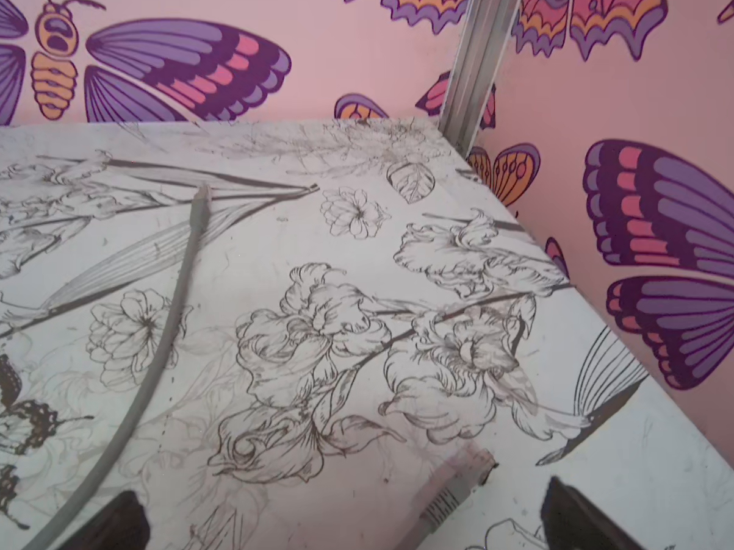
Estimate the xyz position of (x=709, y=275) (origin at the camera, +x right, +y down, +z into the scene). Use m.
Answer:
(0.220, 0.001, 0.279)

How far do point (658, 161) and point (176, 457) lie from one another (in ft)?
1.15

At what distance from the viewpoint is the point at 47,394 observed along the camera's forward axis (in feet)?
0.64

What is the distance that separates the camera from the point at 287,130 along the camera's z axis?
1.352 feet

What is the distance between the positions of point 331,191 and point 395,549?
0.25 meters

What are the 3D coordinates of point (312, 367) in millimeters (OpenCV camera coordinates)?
(-31, 48, 229)

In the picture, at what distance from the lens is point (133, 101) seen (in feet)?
1.24

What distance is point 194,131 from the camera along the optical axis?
15.17 inches

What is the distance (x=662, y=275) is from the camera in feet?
1.01

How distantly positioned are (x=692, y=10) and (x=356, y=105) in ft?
0.93

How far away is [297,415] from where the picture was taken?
0.682 feet

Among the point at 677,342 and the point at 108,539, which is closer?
the point at 108,539

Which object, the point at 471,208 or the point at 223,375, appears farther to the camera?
the point at 471,208

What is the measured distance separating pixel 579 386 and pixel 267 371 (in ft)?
0.59

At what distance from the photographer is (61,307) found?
229mm

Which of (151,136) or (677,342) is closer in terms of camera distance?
(677,342)

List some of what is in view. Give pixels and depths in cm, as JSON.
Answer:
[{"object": "grey plug", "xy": [458, 489], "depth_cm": 18.2}]

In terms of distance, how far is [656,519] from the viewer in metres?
0.20
